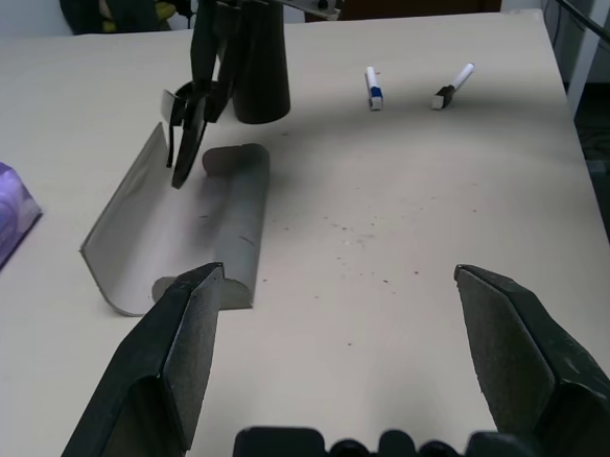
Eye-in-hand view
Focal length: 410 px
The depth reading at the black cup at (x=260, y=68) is 377 mm.
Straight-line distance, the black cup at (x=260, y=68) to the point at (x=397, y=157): 154 mm.
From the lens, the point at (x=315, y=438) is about 60 mm away.
